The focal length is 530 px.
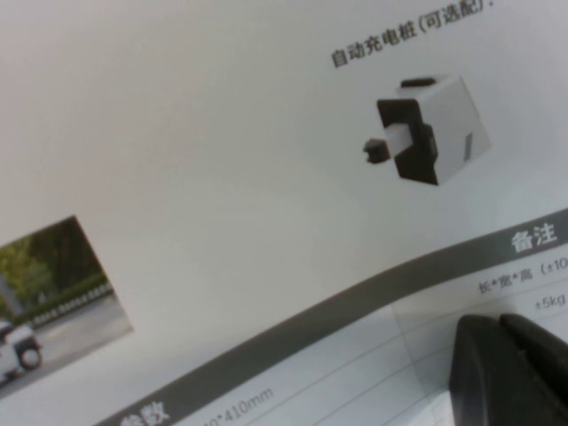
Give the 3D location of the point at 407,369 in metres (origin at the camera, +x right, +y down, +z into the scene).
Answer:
(0.027, 0.032, 0.116)

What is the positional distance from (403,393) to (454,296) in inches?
0.93

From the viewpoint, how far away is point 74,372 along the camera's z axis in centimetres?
9.9

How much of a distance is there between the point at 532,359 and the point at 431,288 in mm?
24

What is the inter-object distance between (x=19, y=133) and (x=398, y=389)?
0.291 ft

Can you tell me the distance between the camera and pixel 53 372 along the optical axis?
0.098 meters

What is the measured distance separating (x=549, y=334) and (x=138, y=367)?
0.076 m

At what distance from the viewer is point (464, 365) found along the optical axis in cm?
10.5

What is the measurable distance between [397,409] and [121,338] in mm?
59

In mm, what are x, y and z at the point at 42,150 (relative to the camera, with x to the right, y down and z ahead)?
(-40, -12, 91)

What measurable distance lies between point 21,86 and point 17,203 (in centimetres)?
2.0

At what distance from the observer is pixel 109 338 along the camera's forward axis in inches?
3.89

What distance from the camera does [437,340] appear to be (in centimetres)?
11.5

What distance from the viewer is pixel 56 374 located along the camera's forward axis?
98 millimetres

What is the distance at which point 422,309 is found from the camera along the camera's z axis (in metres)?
0.114

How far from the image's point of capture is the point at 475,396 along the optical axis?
0.307ft

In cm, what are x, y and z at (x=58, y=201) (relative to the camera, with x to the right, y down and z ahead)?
(-3.8, -0.3, 9.3)

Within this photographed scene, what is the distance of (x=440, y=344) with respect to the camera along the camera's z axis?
115 mm
